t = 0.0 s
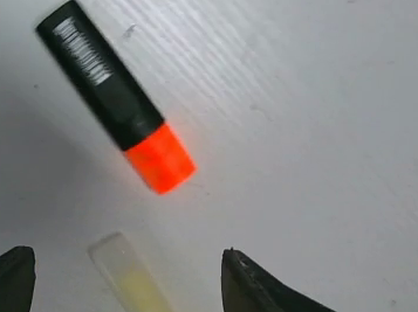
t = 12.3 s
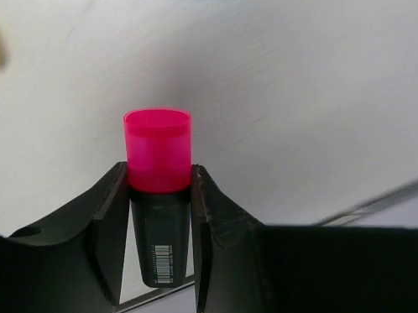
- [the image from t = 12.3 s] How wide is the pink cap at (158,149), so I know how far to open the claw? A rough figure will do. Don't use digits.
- Three centimetres.
